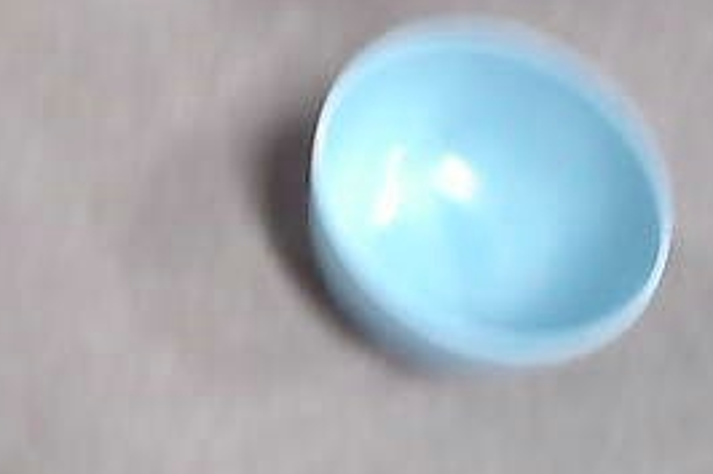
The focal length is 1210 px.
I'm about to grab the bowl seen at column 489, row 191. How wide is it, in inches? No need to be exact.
5 inches.
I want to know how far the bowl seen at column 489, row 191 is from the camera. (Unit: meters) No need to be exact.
0.44 meters.
